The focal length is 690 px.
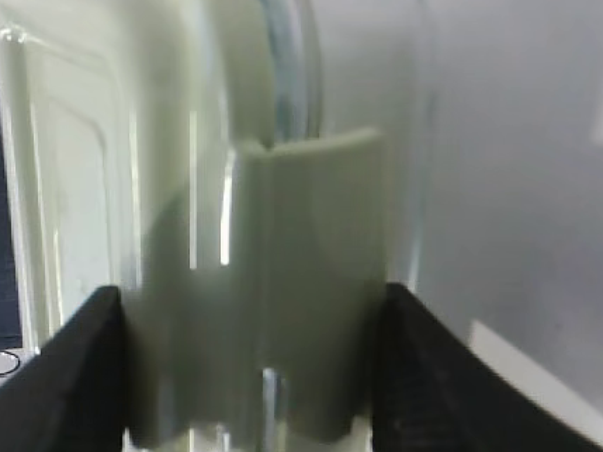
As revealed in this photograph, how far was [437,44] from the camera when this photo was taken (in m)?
0.129

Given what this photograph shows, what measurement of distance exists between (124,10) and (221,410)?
0.193 feet

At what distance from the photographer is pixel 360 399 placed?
0.114 m

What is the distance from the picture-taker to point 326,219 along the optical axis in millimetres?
95

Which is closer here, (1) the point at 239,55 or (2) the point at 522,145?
(1) the point at 239,55

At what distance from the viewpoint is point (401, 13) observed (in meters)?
0.132

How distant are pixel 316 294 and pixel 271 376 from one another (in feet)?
0.045

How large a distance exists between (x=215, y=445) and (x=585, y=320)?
2.40 inches

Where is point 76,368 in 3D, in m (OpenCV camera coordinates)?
(-0.030, 0.019, 0.090)

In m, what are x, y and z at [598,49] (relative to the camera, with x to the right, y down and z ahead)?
(0.043, -0.026, 0.102)

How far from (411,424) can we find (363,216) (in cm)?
3.0

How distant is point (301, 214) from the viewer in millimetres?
92

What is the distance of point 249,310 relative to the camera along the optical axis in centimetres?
9.5

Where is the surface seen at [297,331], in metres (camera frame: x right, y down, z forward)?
(-0.001, 0.015, 0.100)

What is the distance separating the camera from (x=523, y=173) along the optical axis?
118 millimetres

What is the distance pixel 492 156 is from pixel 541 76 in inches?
0.69

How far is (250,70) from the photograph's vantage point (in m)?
0.085

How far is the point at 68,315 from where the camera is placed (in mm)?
151

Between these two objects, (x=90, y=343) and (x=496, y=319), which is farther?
(x=496, y=319)

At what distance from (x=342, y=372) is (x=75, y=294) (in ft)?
0.214
